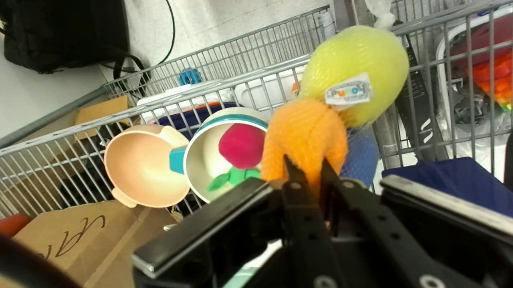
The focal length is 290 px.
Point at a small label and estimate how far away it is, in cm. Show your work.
Pixel: (350, 93)
Opposite edges: (325, 99), (371, 86)
Size in pixels = sqrt((371 - 325)^2 + (99 - 86)^2) = 48 px
True size ≈ 2.6 cm
Distance = focal length * true size / size in pixels = 290 * 2.6 / 48 = 15.7 cm
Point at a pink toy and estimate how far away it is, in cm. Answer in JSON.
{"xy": [241, 141], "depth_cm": 35.0}
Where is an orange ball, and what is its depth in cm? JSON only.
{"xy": [305, 135], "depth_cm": 15.5}
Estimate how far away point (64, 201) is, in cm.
77.3
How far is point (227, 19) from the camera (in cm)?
103.7
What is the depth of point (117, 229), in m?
0.40
